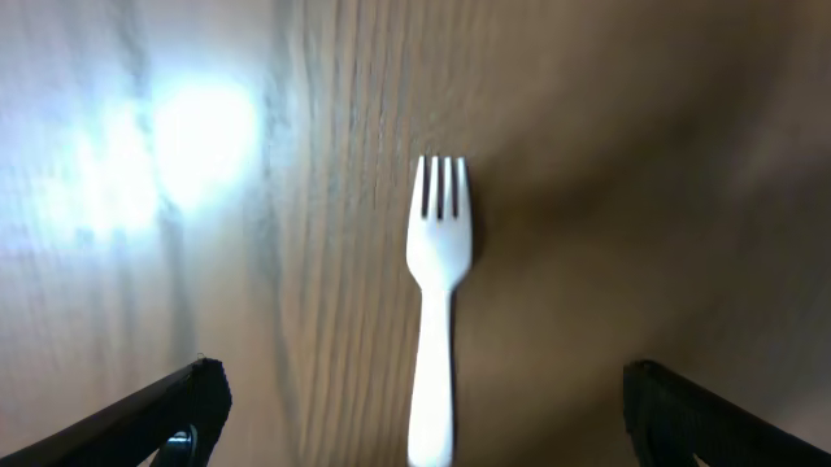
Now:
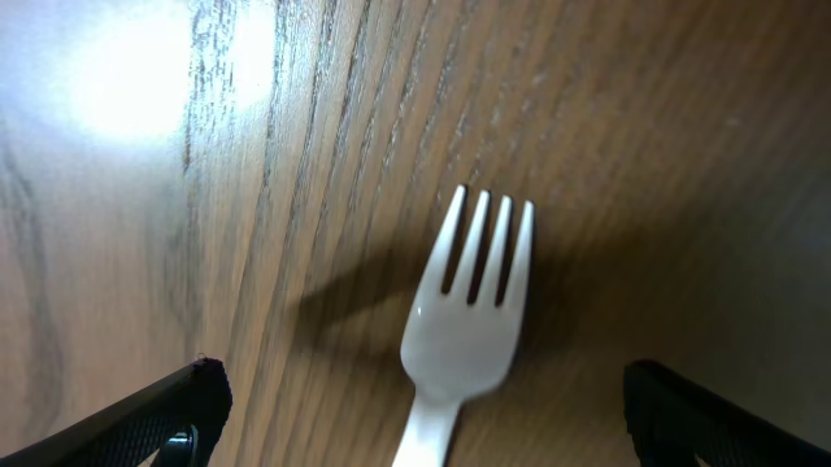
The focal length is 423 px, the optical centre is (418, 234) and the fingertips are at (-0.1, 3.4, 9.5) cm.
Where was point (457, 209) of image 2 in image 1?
[422, 169]
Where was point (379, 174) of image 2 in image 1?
[376, 157]
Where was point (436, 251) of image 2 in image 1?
[415, 194]
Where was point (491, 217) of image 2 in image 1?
[441, 169]
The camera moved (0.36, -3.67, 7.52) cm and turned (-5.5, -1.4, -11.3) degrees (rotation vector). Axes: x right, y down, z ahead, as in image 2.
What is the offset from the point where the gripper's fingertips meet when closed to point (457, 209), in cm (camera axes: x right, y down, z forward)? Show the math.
Same point in image 1: (422, 169)
Lens distortion: small
Without the rotation = (422, 169) rotated by (5.5, 1.4, 11.3) degrees = (449, 130)
Shift in y = 130 - 209 = -79 px
Pixels from centre = 130 - 234 = -104 px
Depth = (focal length * move down - pixels from centre * move ahead) / shift = (423 * (-3.67) - (-104) * 7.52) / (-79) = (-1552.41 - (-782.08)) / (-79) = -770.33 / (-79) = 9.8 cm
Right of the camera = (x - centre x) * depth / focal length = (457 - 418) * 9.8 / 423 = 0.9 cm
Down from the camera = (y - centre y) * depth / focal length = (209 - 234) * 9.8 / 423 = -0.6 cm
From the fingertips = (right, down, depth) - fingertips = (0.9, -0.6, 9.8) - (-0.1, 3.4, 9.5) = (1.0, -4.0, 0.3) cm
Between the fingers? no
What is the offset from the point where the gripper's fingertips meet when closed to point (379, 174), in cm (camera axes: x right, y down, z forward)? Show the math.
Same point in image 1: (376, 157)
Lens distortion: small
Without the rotation = (376, 157) rotated by (5.5, 1.4, 11.3) degrees = (406, 109)
Shift in y = 109 - 174 = -65 px
Pixels from centre = 109 - 234 = -125 px
Depth = (focal length * move down - pixels from centre * move ahead) / shift = (423 * (-3.67) - (-125) * 7.52) / (-65) = (-1552.41 - (-940)) / (-65) = -612.41 / (-65) = 9.4 cm
Right of the camera = (x - centre x) * depth / focal length = (379 - 418) * 9.4 / 423 = -0.9 cm
Down from the camera = (y - centre y) * depth / focal length = (174 - 234) * 9.4 / 423 = -1.3 cm
From the fingertips = (right, down, depth) - fingertips = (-0.9, -1.3, 9.4) - (-0.1, 3.4, 9.5) = (-0.8, -4.7, -0.1) cm
Between the fingers? no
